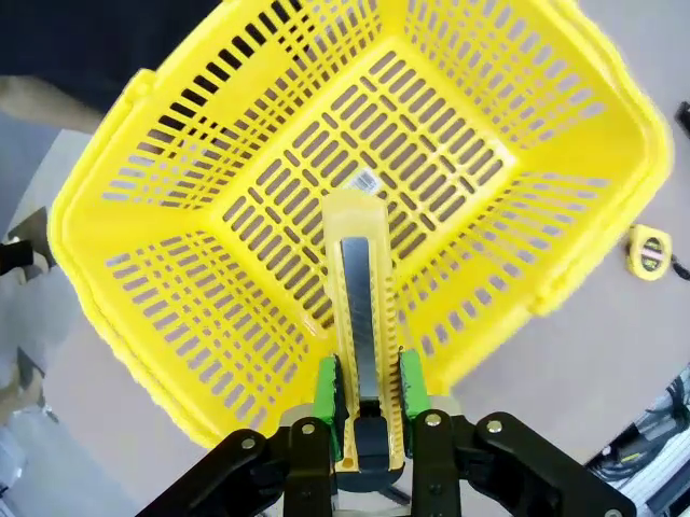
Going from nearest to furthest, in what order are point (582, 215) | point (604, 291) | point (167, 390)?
point (582, 215) → point (167, 390) → point (604, 291)

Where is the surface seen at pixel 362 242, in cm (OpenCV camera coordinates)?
(0.6, -0.6, 11.8)

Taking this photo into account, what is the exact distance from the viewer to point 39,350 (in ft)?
5.109

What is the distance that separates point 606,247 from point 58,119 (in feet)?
2.005

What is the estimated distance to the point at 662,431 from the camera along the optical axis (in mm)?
471

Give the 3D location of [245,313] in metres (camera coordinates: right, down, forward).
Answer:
(-0.088, 0.046, 0.339)

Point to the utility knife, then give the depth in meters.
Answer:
(361,292), 0.123 meters

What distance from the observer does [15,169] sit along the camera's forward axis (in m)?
1.415

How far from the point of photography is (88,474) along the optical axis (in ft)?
5.488

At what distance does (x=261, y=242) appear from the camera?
0.397m

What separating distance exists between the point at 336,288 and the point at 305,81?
0.862ft

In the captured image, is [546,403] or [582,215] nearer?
[582,215]

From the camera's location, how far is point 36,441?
5.600 ft

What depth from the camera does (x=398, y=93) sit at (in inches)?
14.03

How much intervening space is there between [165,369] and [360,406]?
0.158m

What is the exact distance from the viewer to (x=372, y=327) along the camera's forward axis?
126 mm

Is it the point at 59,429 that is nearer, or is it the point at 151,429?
the point at 151,429

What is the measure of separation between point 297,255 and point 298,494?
0.321 meters
